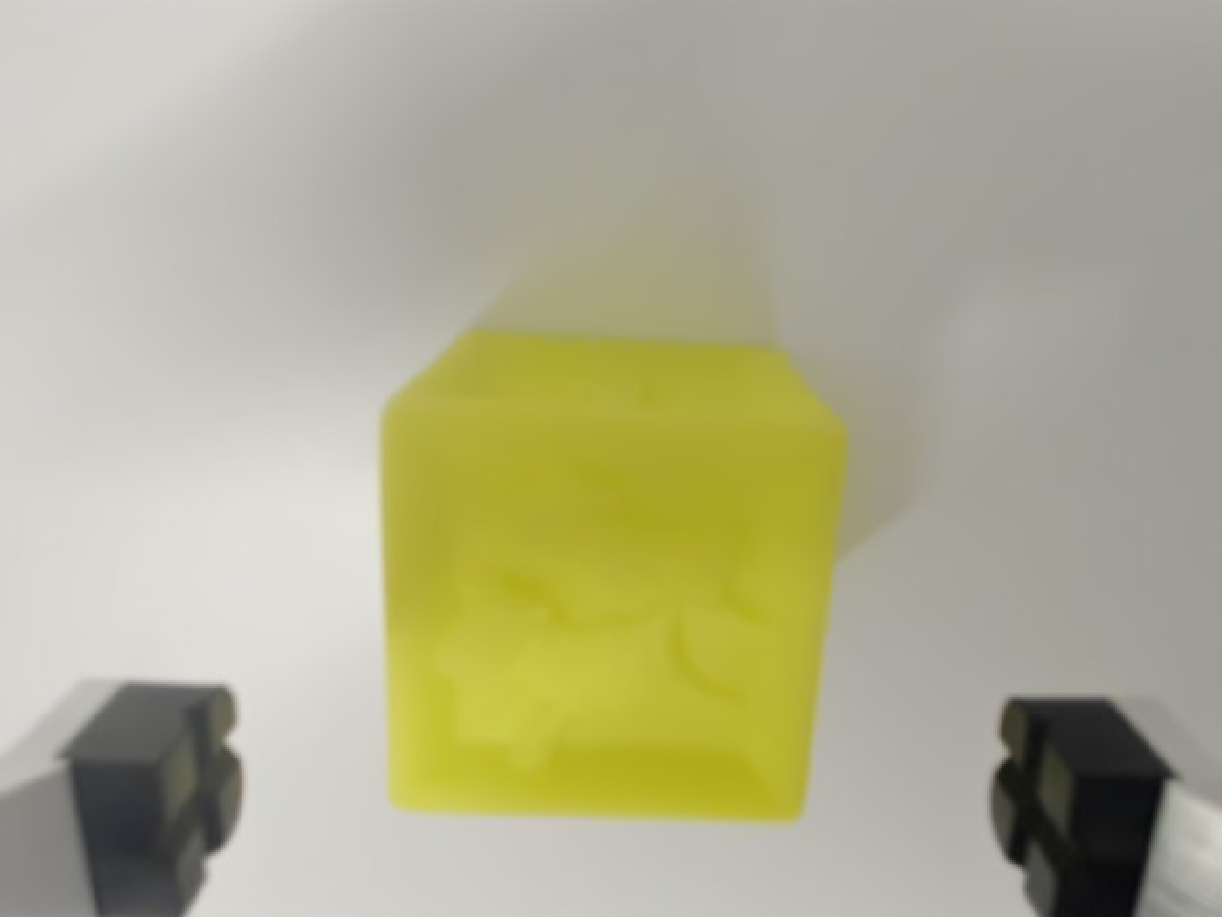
the yellow cube at pixel [613, 511] camera distance:
11 cm
breadth of the yellow cube at pixel [613, 511]:
5 cm
